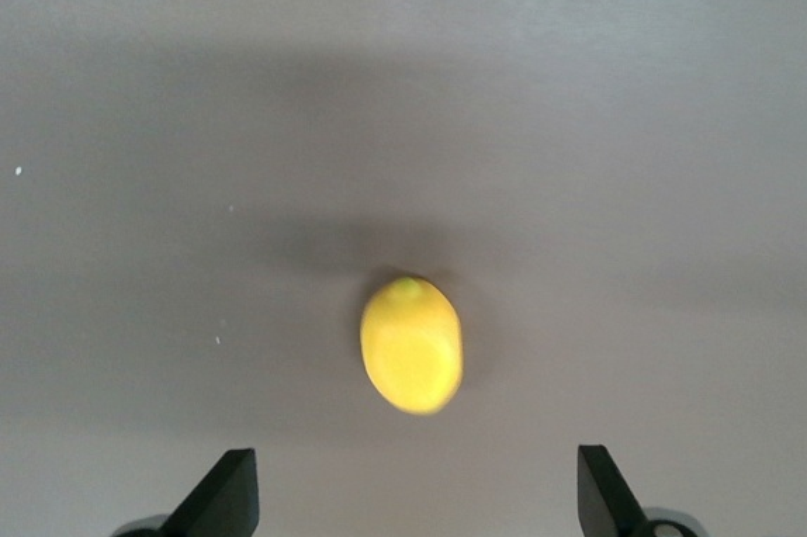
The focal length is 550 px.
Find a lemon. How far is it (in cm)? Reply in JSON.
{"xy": [411, 333], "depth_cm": 32.4}
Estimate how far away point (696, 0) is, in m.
0.297
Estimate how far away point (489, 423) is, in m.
0.401
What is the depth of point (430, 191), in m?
0.338
